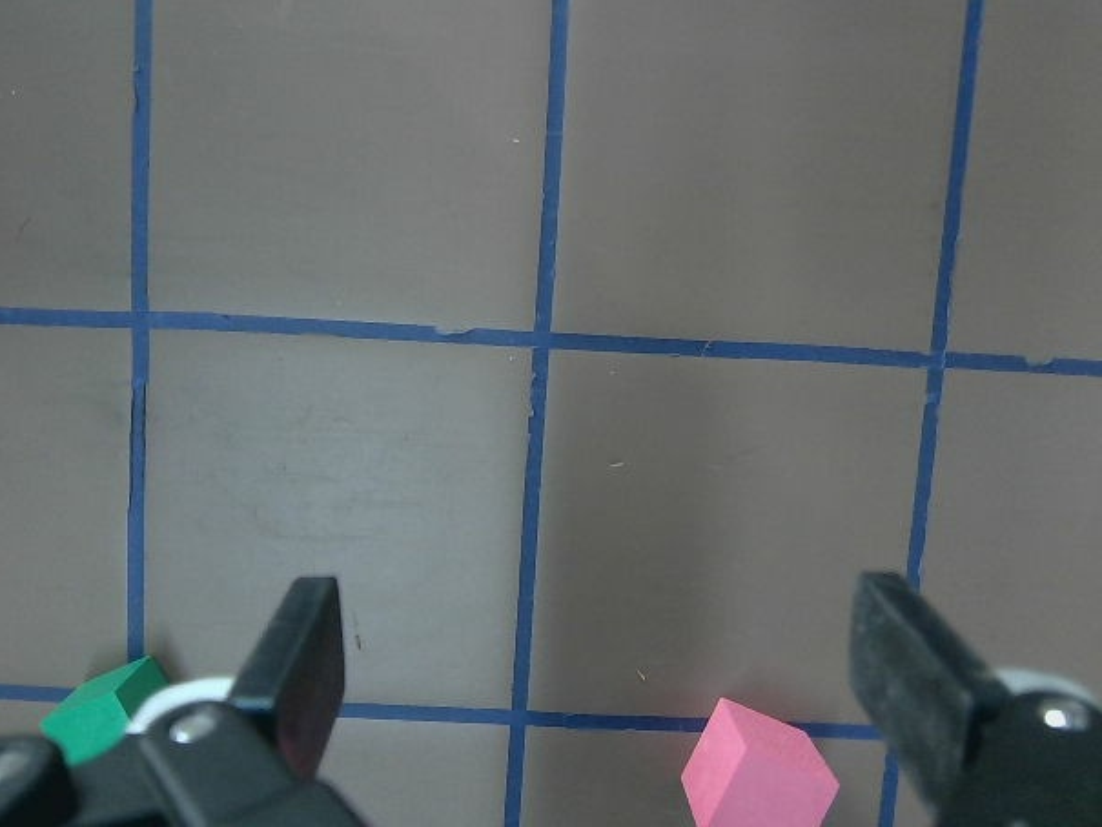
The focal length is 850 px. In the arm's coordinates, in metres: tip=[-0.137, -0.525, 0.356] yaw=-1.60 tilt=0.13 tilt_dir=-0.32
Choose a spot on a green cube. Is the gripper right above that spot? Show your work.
Green cube: pixel (88, 725)
Going straight down, the gripper lands at: (545, 405)
Error right in the image ≈ -0.257 m
Error up in the image ≈ -0.169 m
Image right, in the arm's axes = (cos(yaw), sin(yaw)) = (cos(-1.60), sin(-1.60)) = (-0.029, -1.000)
Image up, in the arm's axes = (-sin(yaw), cos(yaw)) = (1.000, -0.029)
Move = error right × image right + error up × image up = -0.257 × (-0.029, -1.000) + (-0.169) × (1.000, -0.029) = (-0.162, 0.262) m
Goal = tip + move = (-0.137, -0.525) + (-0.162, 0.262) = (-0.299, -0.263) m
Length of the move = √((-0.162)² + 0.262²) = 0.308 m
Lined up (within 0.02 m)? 0.308 ≥ 0.02, so no
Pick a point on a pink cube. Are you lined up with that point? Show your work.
Pink cube: pixel (756, 771)
Going straight down, the gripper lands at: (545, 405)
Error right in the image ≈ 0.112 m
Error up in the image ≈ -0.202 m
Image right, in the arm's axes = (cos(yaw), sin(yaw)) = (cos(-1.60), sin(-1.60)) = (-0.029, -1.000)
Image up, in the arm's axes = (-sin(yaw), cos(yaw)) = (1.000, -0.029)
Move = error right × image right + error up × image up = 0.112 × (-0.029, -1.000) + (-0.202) × (1.000, -0.029) = (-0.205, -0.106) m
Goal = tip + move = (-0.137, -0.525) + (-0.205, -0.106) = (-0.342, -0.631) m
Length of the move = √((-0.205)² + (-0.106)²) = 0.231 m
Lined up (within 0.02 m)? 0.231 ≥ 0.02, so no
